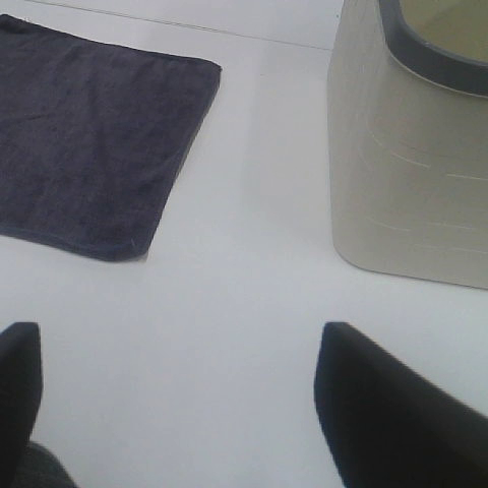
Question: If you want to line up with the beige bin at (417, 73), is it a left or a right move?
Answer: right

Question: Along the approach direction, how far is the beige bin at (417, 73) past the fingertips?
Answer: ~0.208 meters

